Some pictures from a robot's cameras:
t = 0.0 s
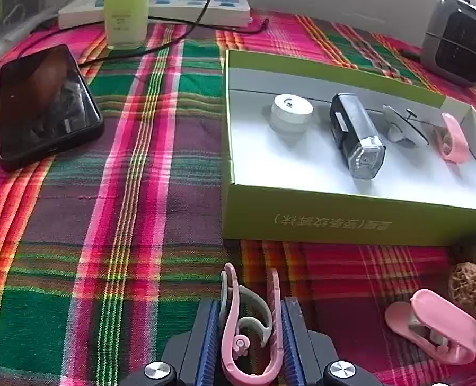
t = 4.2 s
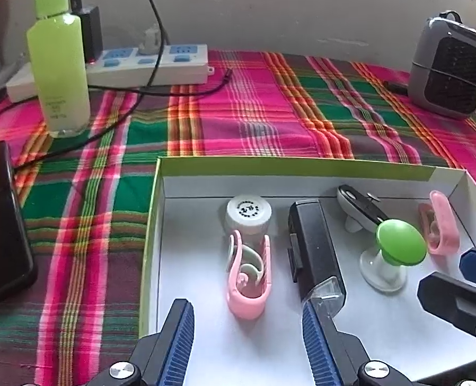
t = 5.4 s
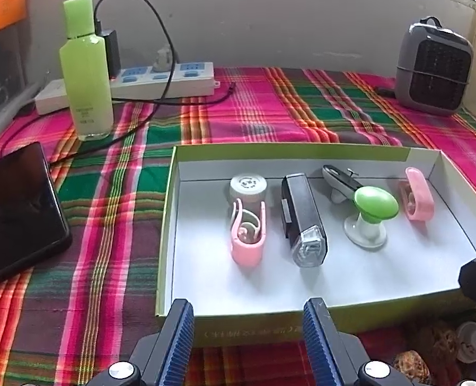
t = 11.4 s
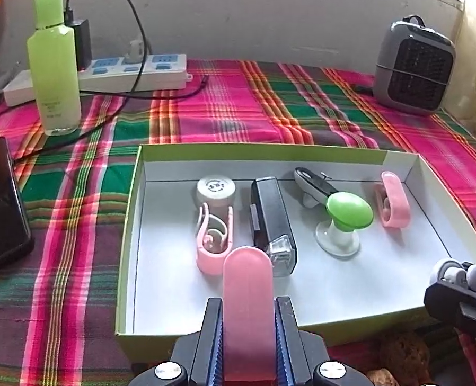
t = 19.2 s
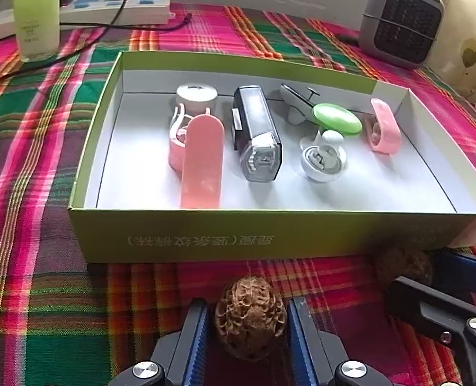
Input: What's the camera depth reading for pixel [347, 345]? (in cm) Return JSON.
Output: {"value_cm": 12.5}
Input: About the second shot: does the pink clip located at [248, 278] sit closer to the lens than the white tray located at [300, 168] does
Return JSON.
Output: {"value": true}
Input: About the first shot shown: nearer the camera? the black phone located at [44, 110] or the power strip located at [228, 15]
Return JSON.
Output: {"value": "black phone"}
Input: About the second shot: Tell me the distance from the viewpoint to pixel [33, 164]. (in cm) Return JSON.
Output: {"value_cm": 24.0}
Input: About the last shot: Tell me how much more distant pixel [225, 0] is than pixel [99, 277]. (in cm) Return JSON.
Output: {"value_cm": 40.0}
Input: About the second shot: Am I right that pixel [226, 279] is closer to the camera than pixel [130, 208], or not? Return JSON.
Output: {"value": true}
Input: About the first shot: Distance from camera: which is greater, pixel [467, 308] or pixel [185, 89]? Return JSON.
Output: {"value": "pixel [185, 89]"}
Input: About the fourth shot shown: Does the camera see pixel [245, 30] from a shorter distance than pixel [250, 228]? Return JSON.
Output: {"value": false}
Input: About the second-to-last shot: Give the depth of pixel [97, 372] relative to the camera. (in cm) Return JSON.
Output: {"value_cm": 13.9}
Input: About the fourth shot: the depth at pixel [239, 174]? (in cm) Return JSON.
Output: {"value_cm": 25.7}
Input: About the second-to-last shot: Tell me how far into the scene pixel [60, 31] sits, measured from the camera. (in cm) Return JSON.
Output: {"value_cm": 24.6}
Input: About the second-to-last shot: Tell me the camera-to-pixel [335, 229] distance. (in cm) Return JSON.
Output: {"value_cm": 21.3}
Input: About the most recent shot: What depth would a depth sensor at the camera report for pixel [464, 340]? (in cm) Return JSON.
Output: {"value_cm": 8.5}
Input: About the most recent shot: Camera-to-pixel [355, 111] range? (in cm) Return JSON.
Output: {"value_cm": 26.6}
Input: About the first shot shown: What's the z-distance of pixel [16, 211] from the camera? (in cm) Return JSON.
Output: {"value_cm": 14.8}
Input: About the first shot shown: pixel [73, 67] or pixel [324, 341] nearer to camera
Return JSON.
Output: {"value": "pixel [324, 341]"}
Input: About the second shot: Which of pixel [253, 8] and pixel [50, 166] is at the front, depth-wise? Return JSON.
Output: {"value": "pixel [50, 166]"}
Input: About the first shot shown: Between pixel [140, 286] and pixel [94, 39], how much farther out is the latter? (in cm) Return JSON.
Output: {"value_cm": 19.1}
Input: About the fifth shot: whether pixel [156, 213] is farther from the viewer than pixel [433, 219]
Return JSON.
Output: {"value": false}
